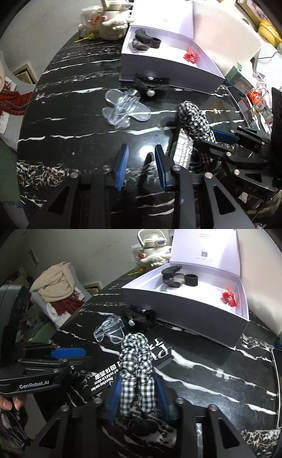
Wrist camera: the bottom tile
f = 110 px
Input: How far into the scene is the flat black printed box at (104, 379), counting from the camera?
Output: Looks like 13.1 centimetres.
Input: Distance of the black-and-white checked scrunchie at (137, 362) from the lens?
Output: 12.2 centimetres.
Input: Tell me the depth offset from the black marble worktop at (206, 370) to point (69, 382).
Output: Point (69, 382) sits 2.9 centimetres further back.
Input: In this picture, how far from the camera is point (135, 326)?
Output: 19.3 centimetres, roughly.
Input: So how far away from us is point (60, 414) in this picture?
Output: Maybe 5.2 centimetres.
